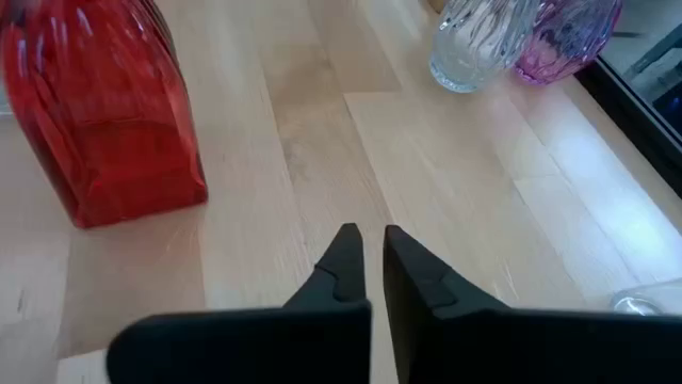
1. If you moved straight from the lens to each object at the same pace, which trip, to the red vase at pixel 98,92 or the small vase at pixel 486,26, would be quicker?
the red vase
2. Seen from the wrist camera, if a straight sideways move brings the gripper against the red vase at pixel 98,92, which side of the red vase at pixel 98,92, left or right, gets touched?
right
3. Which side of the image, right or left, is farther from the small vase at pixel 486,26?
left
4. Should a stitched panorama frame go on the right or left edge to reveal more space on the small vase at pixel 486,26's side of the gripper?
right
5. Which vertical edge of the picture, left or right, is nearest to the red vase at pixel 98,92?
left
